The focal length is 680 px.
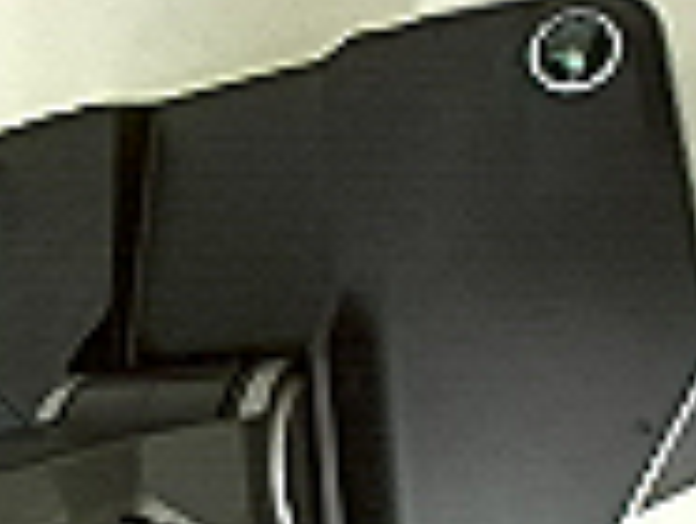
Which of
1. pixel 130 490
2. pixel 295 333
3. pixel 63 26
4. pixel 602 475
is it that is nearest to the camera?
pixel 130 490

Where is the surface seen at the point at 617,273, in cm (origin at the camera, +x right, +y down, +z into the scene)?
(16.1, 0.7, 41.6)

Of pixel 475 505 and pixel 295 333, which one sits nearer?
pixel 475 505

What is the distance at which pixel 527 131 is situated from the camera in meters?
0.443

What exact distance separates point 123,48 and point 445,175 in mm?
622

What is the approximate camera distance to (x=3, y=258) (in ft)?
1.940

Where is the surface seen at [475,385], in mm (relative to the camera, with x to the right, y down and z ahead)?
(78, 77, 425)

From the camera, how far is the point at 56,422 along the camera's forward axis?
38.4 centimetres

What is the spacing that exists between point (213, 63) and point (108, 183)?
34.5 centimetres

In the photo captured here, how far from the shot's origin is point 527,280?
430 mm

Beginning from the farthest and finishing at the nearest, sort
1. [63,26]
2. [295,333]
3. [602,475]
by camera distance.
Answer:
1. [63,26]
2. [295,333]
3. [602,475]

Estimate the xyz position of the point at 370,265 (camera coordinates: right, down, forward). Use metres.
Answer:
(0.015, 0.003, 0.457)

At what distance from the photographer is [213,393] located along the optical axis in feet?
1.284

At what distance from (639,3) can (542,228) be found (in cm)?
15.3

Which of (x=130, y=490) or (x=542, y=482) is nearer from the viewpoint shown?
(x=130, y=490)

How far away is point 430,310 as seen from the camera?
17.34 inches

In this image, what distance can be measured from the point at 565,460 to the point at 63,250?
424mm

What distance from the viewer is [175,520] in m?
0.328

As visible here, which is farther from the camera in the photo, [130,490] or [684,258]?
[684,258]

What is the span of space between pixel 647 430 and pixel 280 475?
21.1 centimetres

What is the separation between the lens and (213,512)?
34.4cm

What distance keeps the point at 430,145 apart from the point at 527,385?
168mm

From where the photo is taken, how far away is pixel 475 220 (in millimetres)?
444
